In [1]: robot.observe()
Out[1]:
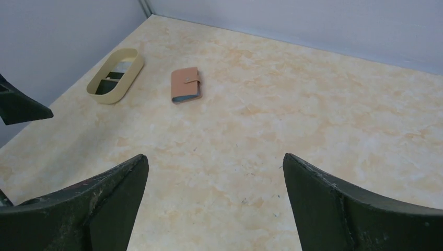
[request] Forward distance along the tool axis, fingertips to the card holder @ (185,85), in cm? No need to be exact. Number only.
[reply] 37
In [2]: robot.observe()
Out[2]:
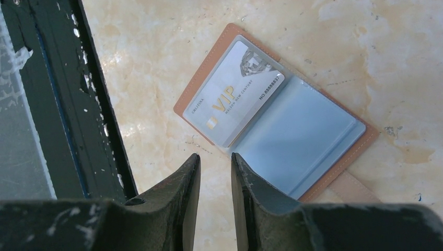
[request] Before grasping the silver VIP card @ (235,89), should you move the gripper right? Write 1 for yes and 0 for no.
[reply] 1
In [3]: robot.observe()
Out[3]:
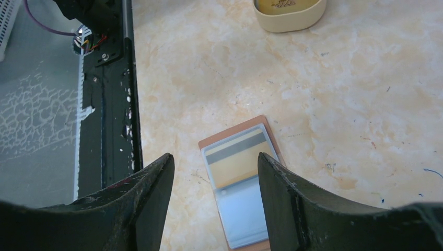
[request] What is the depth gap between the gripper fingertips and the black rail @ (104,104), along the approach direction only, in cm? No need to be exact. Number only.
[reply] 23
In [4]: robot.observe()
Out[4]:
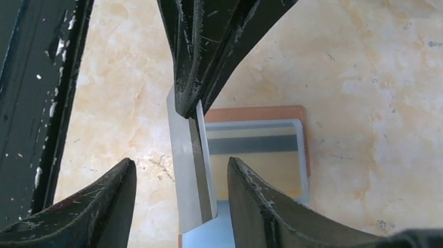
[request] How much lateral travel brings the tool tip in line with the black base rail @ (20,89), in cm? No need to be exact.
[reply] left 16
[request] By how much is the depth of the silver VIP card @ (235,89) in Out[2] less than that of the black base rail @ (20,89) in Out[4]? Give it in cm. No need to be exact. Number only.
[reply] 11
